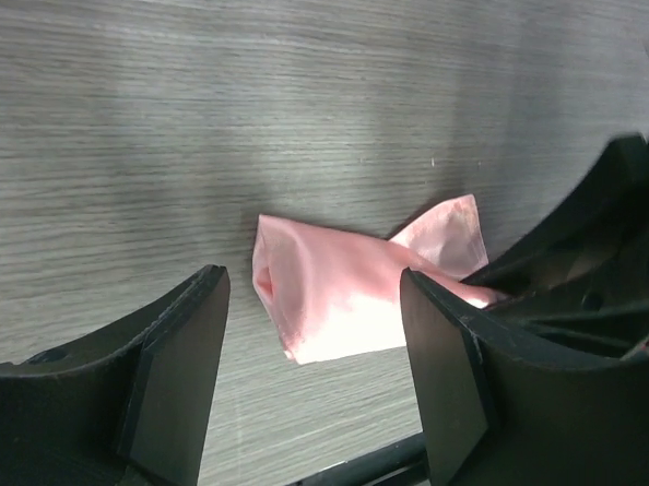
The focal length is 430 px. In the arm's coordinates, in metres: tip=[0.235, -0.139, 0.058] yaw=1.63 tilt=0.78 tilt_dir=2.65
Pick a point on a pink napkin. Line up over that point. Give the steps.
Pink napkin: at (326, 283)
Where the gripper would land: (277, 254)
Gap right in the picture ≈ 0.016 m
Gap up in the picture ≈ -0.011 m
Picture right, in the arm's axes = (cos(yaw), sin(yaw)) = (cos(1.63), sin(1.63)) = (-0.059, 0.998)
Picture up, in the arm's axes = (-sin(yaw), cos(yaw)) = (-0.998, -0.059)
Move = gap right · picture right + gap up · picture up = 0.016 · (-0.059, 0.998) + (-0.011) · (-0.998, -0.059) = (0.010, 0.017) m
Goal = tip + move = (0.235, -0.139) + (0.010, 0.017) = (0.245, -0.122) m
Distance to move = √(0.010² + 0.017²) = 0.01972 m
Lined up before moving (within 0.02 m)? 0.01972 < 0.02, so yes
